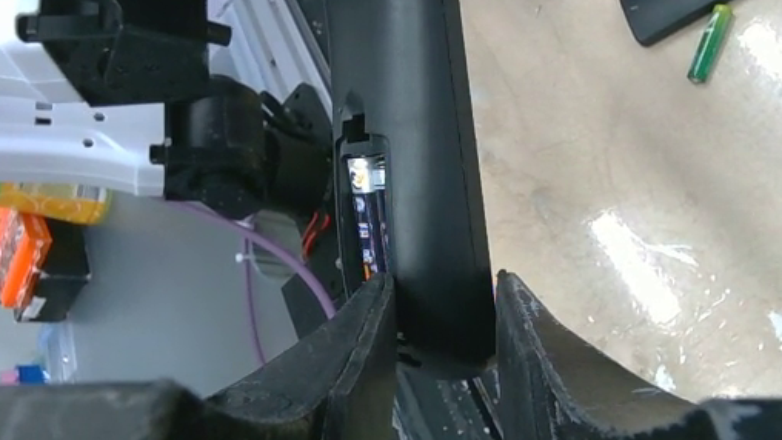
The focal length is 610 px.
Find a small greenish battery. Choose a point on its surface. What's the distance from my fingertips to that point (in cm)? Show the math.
Where the fingertips would meet: at (448, 284), depth ≈ 14.9 cm
Small greenish battery: at (707, 42), depth ≈ 33.3 cm
Ahead = object depth − fingertip depth = 33.3 − 14.9 = 18.4 cm
Right of the fingertips ≈ 14.1 cm
Down from the fingertips ≈ -11.1 cm
Distance = √(ahead² + right² + down²) = √(18.4² + 14.1² + (-11.1)²) = 25.7 cm
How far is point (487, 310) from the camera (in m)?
0.14
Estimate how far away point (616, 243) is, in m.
0.35
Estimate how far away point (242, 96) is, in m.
0.42
